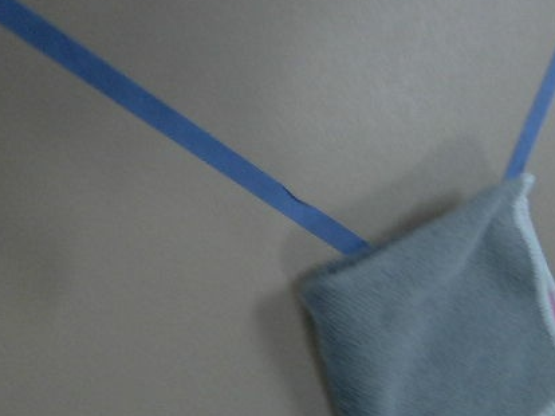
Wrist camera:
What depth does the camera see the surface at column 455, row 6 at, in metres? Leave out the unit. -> 0.298
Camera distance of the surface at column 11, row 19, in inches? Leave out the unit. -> 8.9
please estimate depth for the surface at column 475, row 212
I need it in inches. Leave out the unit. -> 11.2
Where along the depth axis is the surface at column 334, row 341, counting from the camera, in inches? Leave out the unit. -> 10.1
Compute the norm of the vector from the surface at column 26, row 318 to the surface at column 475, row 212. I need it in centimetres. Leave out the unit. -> 19.2
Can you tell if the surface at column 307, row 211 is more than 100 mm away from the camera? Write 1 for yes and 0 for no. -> 1
